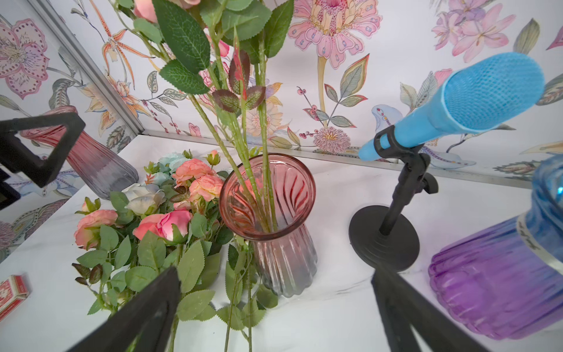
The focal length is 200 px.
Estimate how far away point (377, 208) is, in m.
0.38
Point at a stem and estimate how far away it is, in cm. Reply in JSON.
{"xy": [321, 62], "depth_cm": 37.8}
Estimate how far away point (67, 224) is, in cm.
50.4
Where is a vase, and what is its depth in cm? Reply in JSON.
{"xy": [284, 248], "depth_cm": 22.4}
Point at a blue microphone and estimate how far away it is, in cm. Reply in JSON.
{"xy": [489, 92], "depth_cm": 13.1}
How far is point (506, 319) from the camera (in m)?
0.22
